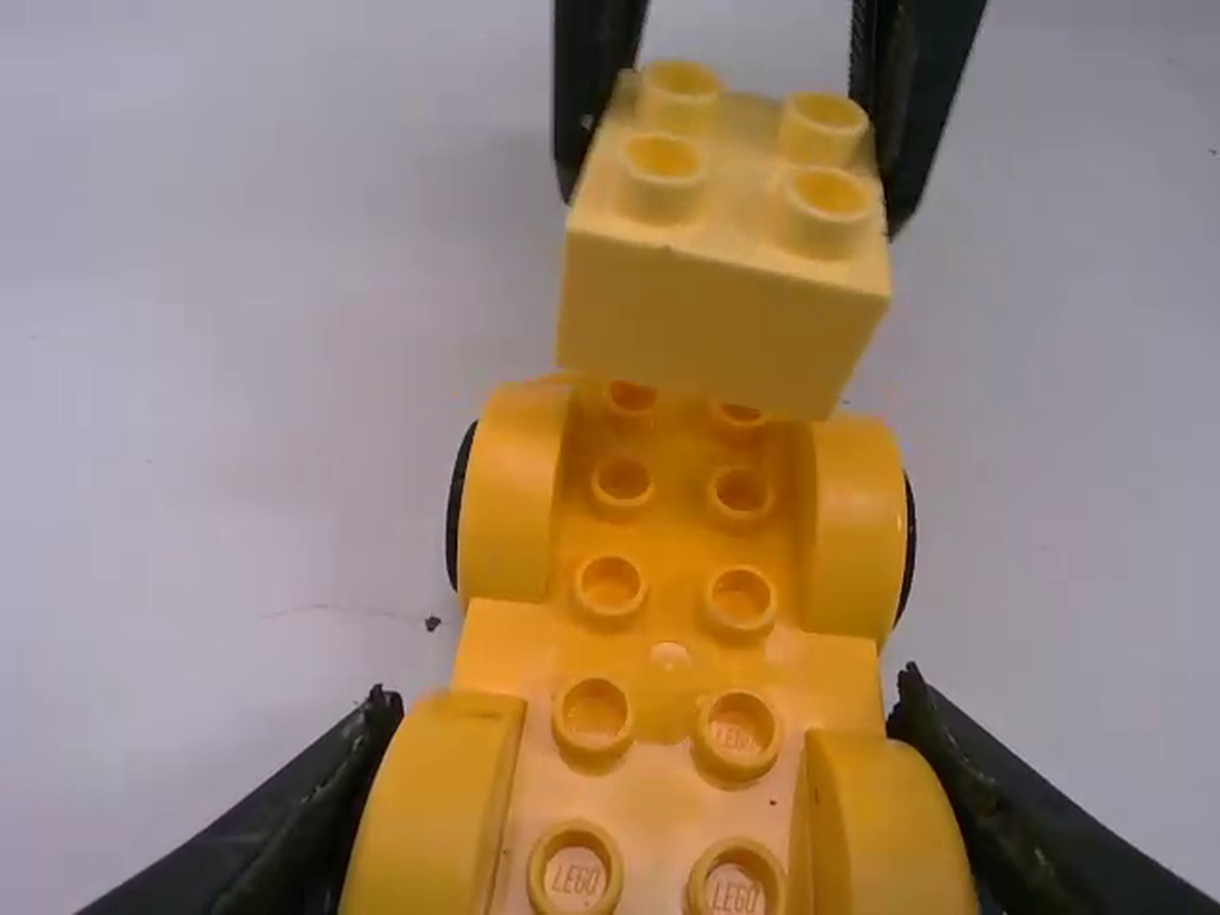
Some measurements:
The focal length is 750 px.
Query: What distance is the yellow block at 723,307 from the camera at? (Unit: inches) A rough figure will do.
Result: Estimated at 3 inches.
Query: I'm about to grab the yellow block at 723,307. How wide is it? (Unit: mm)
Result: I'd put it at 32 millimetres.
